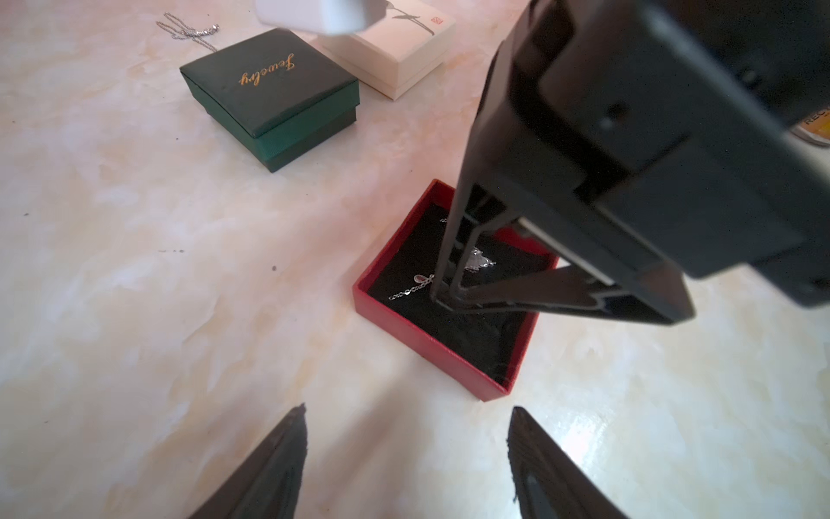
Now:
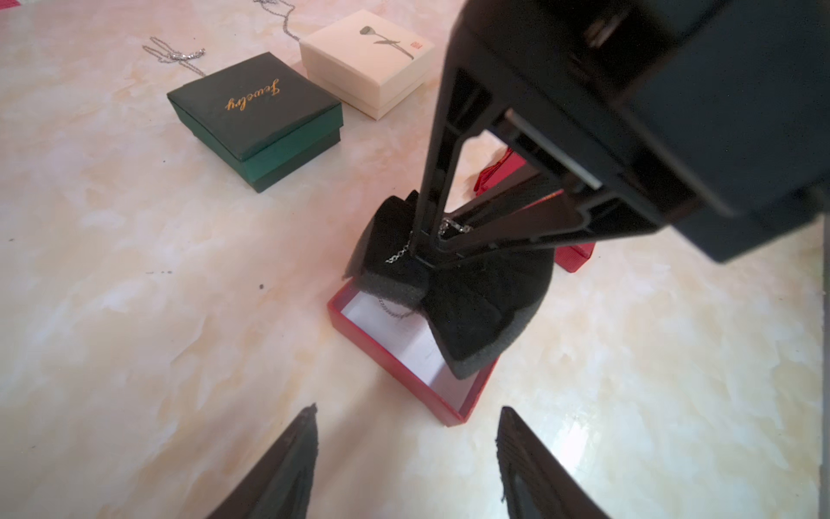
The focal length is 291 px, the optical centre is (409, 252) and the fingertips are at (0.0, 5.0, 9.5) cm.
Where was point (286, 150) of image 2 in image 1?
[300, 128]
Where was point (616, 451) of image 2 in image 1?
[645, 453]
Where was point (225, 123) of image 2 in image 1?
[238, 98]
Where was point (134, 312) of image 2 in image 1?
[146, 290]
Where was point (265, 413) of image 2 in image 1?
[275, 398]
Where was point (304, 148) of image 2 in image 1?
[319, 127]
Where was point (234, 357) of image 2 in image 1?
[246, 339]
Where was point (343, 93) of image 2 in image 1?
[359, 71]
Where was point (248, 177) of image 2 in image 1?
[262, 155]
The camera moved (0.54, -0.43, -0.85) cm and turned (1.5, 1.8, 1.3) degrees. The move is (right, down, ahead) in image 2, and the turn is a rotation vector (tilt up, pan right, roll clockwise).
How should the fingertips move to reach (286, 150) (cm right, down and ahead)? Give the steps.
Same point in image 1: (300, 128)
Lens distortion: small, but non-square pixels can throw off triangulation
Depth ≈ 20.2 cm
Right of the camera ≈ -8.6 cm
Down from the camera ≈ -6.7 cm
From the fingertips = (right, down, depth) − fingertips = (-8.6, -6.7, 20.2) − (0.0, 5.0, 9.5) = (-8.6, -11.7, 10.7) cm
Would closing now pinch that exact spot? no
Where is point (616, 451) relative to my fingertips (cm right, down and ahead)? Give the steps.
Same point in image 1: (645, 453)
Lens distortion: small
Without the rotation = (645, 453) rotated by (-1.5, -1.8, -1.3) degrees = (639, 454)
Disparity in x = 639 − 616 = 23 px
Pixels from centre = 639 − 409 = 230 px
Depth = (focal length × move right − pixels from centre × move ahead) / disparity = (291 × 0.54 − 230 × (-0.85)) / 23 = (157.14 − (-195.5)) / 23 = 352.64 / 23 = 15.3 cm
Right of the camera ≈ 10.9 cm
Down from the camera ≈ 9.8 cm
From the fingertips = (right, down, depth) − fingertips = (10.9, 9.8, 15.3) − (0.0, 5.0, 9.5) = (10.9, 4.8, 5.8) cm
Would closing now pinch that exact spot? no
